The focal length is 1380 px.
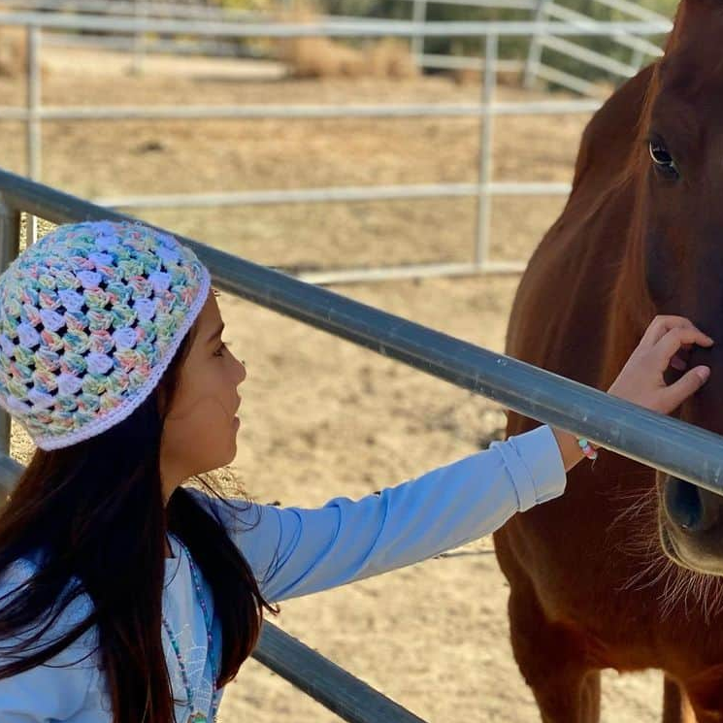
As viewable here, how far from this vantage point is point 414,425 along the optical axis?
5.45 meters

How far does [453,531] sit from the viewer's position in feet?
5.34

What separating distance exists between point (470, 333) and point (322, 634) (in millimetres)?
3094

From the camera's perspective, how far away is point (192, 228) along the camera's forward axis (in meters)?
8.30

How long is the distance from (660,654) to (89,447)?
1.06 meters

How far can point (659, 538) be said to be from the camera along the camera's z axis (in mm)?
1921

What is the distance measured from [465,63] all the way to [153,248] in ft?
45.2

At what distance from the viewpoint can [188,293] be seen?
4.79 ft

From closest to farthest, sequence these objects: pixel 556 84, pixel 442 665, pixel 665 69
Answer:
pixel 665 69, pixel 442 665, pixel 556 84

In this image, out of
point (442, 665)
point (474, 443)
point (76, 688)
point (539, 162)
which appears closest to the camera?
point (76, 688)

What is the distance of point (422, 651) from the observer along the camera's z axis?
375cm

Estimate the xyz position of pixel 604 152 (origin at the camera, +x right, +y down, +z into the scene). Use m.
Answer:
(0.53, -0.46, 3.03)

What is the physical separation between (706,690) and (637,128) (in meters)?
1.04

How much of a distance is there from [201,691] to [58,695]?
0.21 metres

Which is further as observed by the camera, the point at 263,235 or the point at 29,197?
the point at 263,235

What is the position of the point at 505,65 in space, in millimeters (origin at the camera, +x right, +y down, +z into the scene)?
(1117, -2301, 10767)

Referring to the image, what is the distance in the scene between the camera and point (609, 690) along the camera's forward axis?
3.60 meters

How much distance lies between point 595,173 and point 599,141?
80 mm

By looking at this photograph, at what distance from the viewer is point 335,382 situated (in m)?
5.94

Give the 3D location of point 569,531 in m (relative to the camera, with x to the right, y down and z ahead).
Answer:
(0.33, 0.27, 2.19)

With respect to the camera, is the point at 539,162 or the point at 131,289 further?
the point at 539,162

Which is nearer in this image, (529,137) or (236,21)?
(529,137)

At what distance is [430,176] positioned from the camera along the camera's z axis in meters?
9.98
